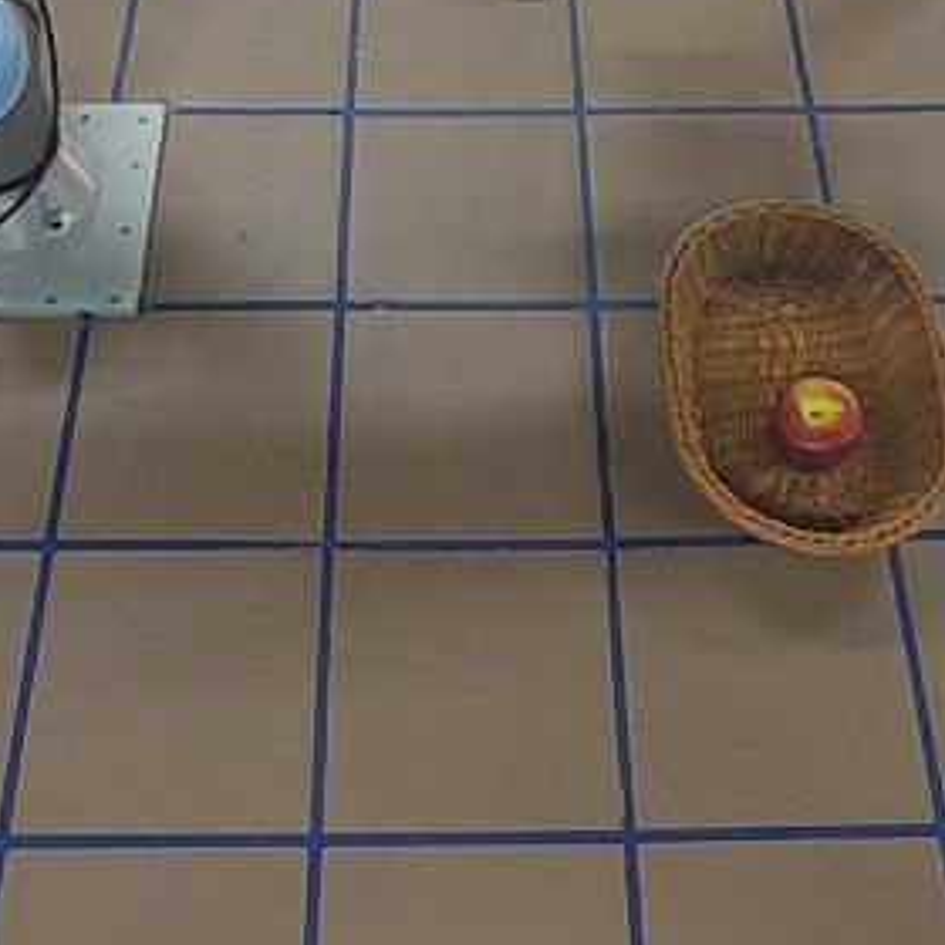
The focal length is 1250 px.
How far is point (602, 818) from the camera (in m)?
0.951
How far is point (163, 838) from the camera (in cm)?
94.8
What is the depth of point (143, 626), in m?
1.030
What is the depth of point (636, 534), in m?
1.063
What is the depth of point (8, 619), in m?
1.032
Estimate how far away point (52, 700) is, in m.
1.000
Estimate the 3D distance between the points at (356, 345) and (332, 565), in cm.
21.4
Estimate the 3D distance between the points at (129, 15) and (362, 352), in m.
0.506
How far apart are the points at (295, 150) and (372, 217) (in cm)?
11.9
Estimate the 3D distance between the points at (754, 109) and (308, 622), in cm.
69.9
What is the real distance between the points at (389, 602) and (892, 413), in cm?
46.6
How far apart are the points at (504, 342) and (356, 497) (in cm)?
20.5
